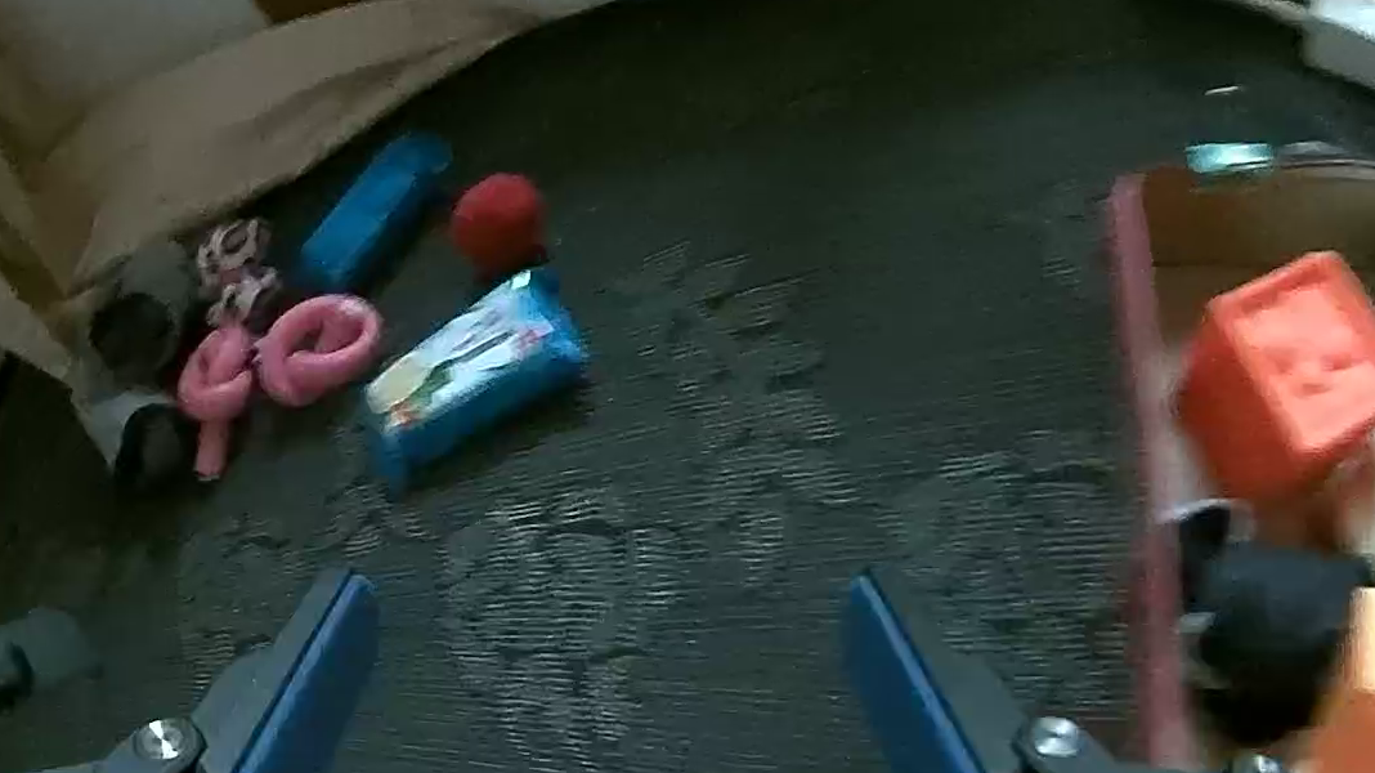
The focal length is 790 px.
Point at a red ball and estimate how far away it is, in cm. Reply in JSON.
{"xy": [497, 220], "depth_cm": 32.9}
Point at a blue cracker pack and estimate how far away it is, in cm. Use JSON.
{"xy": [511, 348], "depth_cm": 30.2}
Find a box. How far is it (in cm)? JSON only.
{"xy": [1191, 238], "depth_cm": 21.0}
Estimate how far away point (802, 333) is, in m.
0.284
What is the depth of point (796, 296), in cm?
29.2
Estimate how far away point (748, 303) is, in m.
0.299
